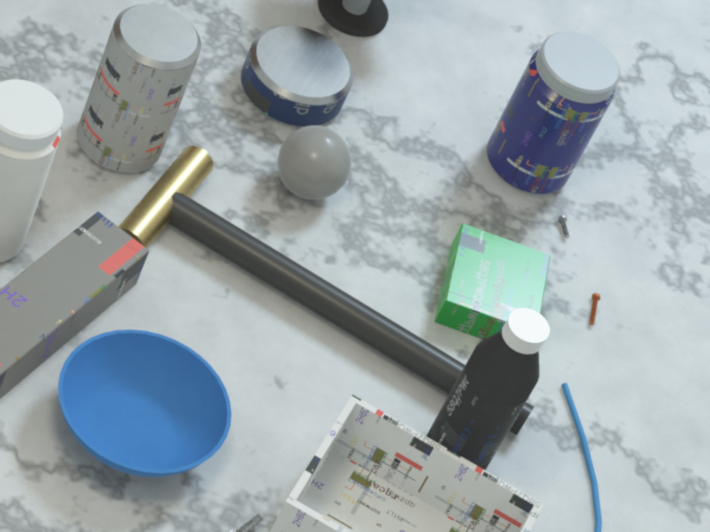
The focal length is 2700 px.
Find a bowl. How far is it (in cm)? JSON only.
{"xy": [143, 403], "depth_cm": 189.0}
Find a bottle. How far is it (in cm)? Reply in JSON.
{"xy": [492, 389], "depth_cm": 186.8}
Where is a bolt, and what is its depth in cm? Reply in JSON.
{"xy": [594, 307], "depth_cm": 208.8}
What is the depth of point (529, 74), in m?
2.091
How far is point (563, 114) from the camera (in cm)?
208.2
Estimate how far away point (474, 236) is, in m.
2.065
